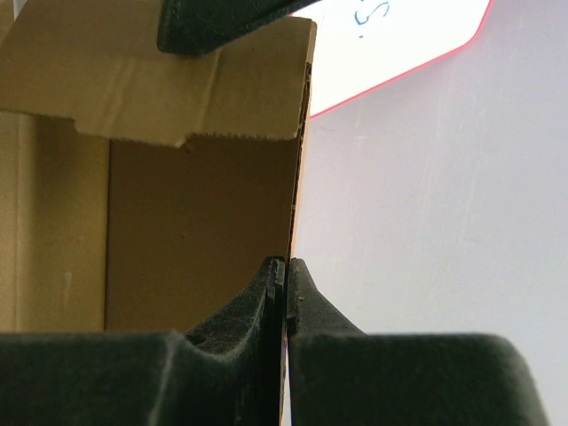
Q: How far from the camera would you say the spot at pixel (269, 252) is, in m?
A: 0.181 m
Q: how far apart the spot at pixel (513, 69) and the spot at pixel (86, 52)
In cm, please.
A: 60.9 cm
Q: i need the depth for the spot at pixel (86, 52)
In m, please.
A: 0.113 m
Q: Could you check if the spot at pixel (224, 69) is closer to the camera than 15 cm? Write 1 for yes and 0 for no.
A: 1
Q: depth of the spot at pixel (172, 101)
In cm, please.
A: 10.8 cm
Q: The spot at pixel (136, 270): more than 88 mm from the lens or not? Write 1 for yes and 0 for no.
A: 1
